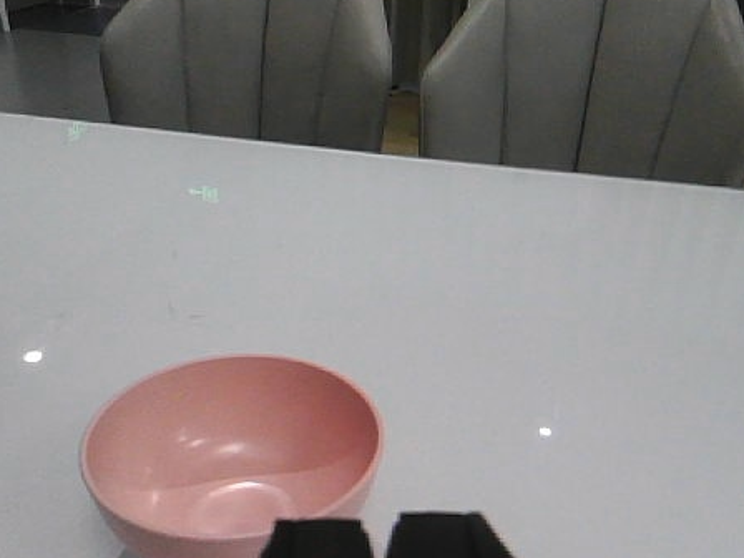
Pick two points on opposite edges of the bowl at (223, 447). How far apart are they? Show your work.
Physical size ~ 13.3 cm
Edge pixels: (113, 529), (352, 384)
Size in pixels = sqrt((352 - 113)**2 + (529 - 384)**2) = 280 px
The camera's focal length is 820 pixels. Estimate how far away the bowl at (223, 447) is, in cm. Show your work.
Distance = focal length * physical size / size in pixels = 820 * 13.3 / 280 = 39.0 cm
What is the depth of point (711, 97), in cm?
111.1
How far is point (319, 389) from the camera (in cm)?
41.3
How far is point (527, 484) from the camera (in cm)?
43.3
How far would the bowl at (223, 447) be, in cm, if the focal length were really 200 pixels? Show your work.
Distance = focal length * physical size / size in pixels = 200 * 13.3 / 280 = 9.5 cm
